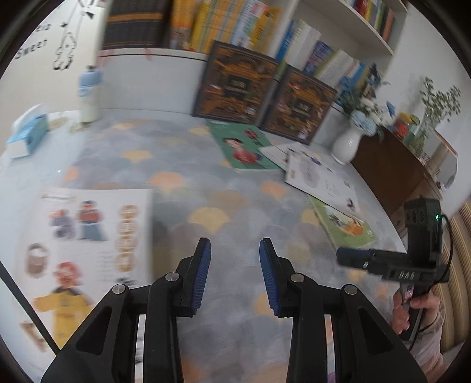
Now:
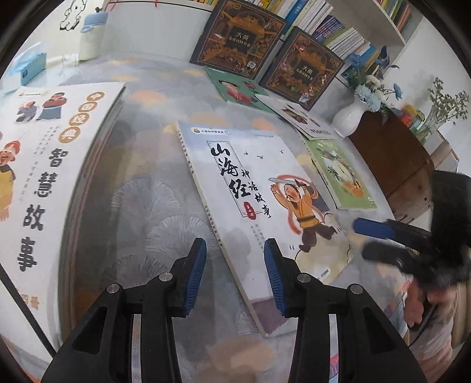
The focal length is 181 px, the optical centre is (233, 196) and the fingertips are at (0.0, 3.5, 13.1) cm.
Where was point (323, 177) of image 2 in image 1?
[325, 227]
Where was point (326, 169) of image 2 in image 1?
[327, 218]
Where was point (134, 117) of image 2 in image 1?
[161, 210]
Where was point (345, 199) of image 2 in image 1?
[344, 242]
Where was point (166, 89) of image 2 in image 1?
[179, 165]
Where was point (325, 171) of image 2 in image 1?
[326, 220]
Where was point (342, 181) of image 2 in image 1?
[342, 226]
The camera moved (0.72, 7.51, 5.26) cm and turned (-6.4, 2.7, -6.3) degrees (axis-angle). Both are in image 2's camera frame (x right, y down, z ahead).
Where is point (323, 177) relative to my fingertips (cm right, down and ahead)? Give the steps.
Same point in image 1: (325, 227)
Lens distortion: too large to triangulate
Depth ≈ 27.2 cm
Right of the camera ≈ 14.8 cm
Down from the camera ≈ -3.1 cm
From the fingertips = (right, down, depth) - fingertips = (14.8, -3.1, 27.2) - (0.0, 3.5, 13.1) = (14.8, -6.6, 14.1) cm
Between the fingers? no
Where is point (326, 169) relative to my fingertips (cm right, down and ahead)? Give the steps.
Same point in image 1: (327, 218)
Lens distortion: too large to triangulate
Depth ≈ 28.6 cm
Right of the camera ≈ 16.3 cm
Down from the camera ≈ -4.7 cm
From the fingertips = (right, down, depth) - fingertips = (16.3, -4.7, 28.6) - (0.0, 3.5, 13.1) = (16.3, -8.2, 15.5) cm
Between the fingers? no
